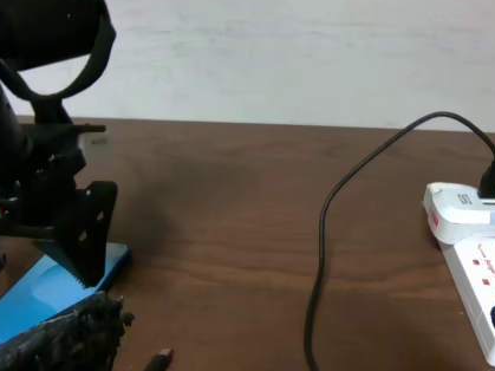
From the lens, the socket at (x=492, y=268) is about 298 mm away.
Relative to the jaws, the side-to-side position of the socket at (x=492, y=268) is 150 mm to the right.
